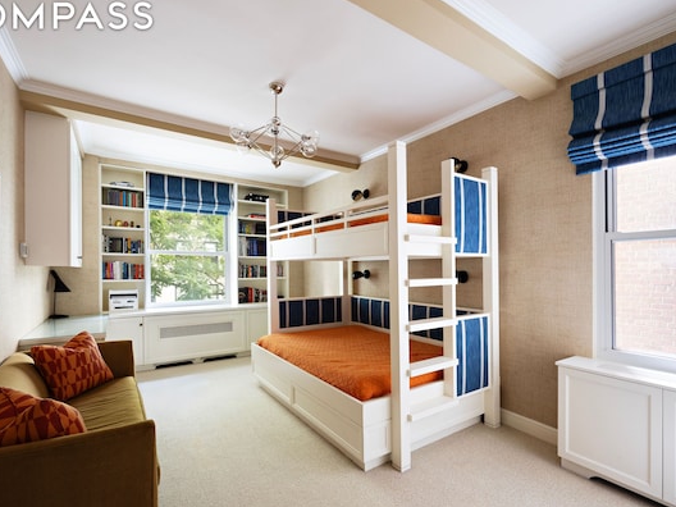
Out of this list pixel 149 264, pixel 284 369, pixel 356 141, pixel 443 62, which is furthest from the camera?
pixel 149 264

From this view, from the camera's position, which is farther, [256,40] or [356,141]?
[356,141]

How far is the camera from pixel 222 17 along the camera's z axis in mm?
1872

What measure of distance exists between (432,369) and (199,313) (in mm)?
3233

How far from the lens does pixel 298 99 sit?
9.33 ft

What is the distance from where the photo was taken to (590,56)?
228 cm

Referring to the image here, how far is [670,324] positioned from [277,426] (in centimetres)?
270

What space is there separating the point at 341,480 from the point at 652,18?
3.19 meters

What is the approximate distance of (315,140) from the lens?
260 centimetres

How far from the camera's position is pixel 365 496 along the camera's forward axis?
1928 mm

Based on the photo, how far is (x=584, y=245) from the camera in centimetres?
236

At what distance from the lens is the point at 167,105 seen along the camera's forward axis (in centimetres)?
291

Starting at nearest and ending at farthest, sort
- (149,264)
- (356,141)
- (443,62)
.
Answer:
(443,62)
(356,141)
(149,264)

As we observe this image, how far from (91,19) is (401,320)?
2484 mm

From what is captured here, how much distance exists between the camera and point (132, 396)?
7.02 feet

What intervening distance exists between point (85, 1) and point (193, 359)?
3800 mm

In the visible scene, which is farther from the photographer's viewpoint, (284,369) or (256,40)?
(284,369)

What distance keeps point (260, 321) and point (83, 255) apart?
91.0 inches

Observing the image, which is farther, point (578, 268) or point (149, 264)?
point (149, 264)

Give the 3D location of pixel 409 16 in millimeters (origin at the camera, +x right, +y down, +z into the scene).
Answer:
(345, -1163, 1700)

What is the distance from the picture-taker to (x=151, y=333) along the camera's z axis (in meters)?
4.14

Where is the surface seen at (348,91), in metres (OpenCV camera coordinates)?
(0.08, -1.28, 2.73)

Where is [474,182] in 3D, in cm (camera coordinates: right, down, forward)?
(101, -53, 259)
